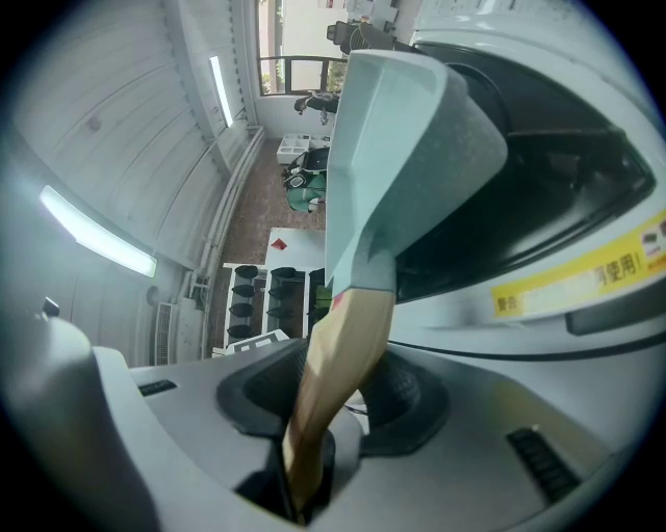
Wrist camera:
the surface at column 247, row 151 distance from viewpoint - 2.63 m
the surface at column 236, row 184 distance from viewpoint - 2.50 m
the surface at column 266, row 198 rearward offset from the surface at column 220, row 265 - 0.55 m
farther one between the surface at column 305, row 323 and the surface at column 276, row 254 - the surface at column 276, row 254
